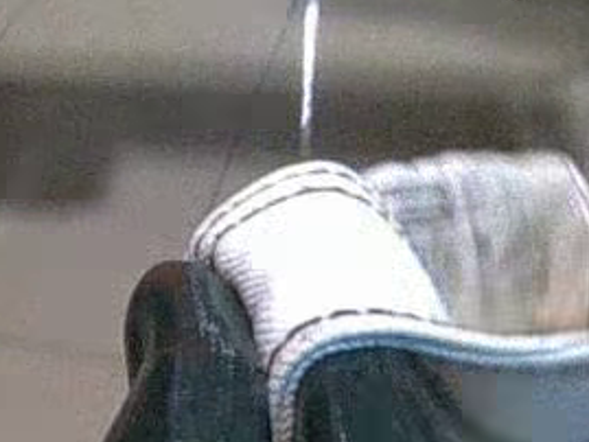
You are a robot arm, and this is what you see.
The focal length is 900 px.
Query: I'm trying to tell which is farther from the camera, the spot at (x=211, y=228) or the spot at (x=281, y=353).
Result: the spot at (x=211, y=228)
Query: What's the range from the camera to the spot at (x=436, y=379)?
Result: 10.0 centimetres
Query: Depth reading at the spot at (x=355, y=204)?
Result: 10.4 centimetres
Query: Could you estimate how far the spot at (x=178, y=375) is from the camera?
Result: 7.1 centimetres
Query: What's the straight distance from the spot at (x=211, y=228) over to the spot at (x=178, y=375)?
Result: 3.6 centimetres
